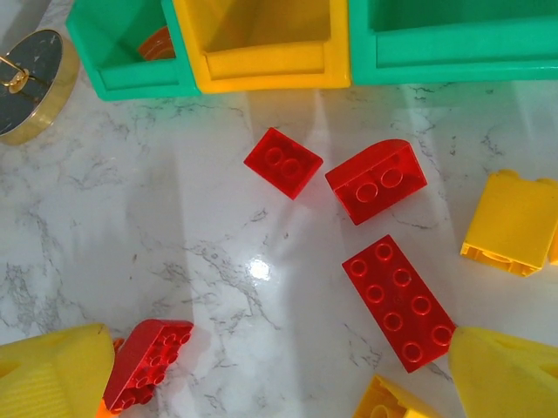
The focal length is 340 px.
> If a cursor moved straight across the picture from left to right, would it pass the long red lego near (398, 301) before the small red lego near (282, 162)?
no
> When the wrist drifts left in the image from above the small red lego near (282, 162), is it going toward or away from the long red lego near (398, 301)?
away from
